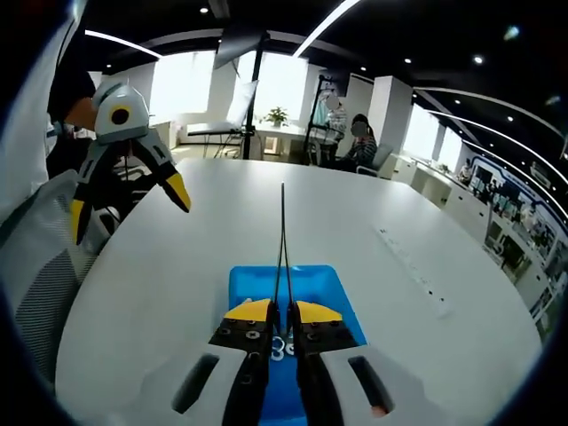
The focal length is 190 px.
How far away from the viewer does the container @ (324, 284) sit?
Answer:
That's 219 mm.
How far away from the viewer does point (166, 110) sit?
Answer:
That's 3259 mm.
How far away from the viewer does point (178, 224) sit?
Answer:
That's 315 mm.
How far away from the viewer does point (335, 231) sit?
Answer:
That's 385 mm.
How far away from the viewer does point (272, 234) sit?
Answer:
That's 342 mm.
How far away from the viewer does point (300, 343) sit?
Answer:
That's 65 mm.
